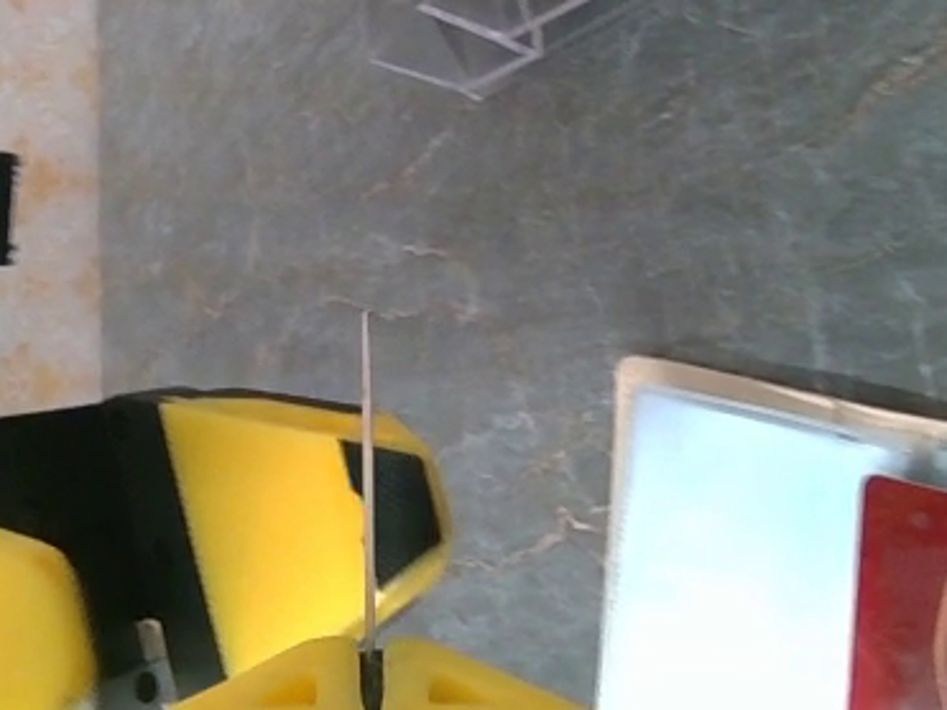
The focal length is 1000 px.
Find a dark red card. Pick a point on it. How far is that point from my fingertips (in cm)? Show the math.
Where the fingertips would meet: pixel (384, 689), depth ≈ 9.3 cm
Dark red card: pixel (912, 519), depth ≈ 16.9 cm
Forward = object depth - fingertip depth = 16.9 - 9.3 = 7.6 cm
Right of the fingertips ≈ 9.0 cm
Down from the fingertips ≈ 0.0 cm
Distance = √(forward² + right² + down²) = √(7.6² + 9.0² + 0.0²) = 11.8 cm
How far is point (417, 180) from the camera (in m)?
0.31
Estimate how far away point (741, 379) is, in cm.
20.7
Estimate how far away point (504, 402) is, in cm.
28.1
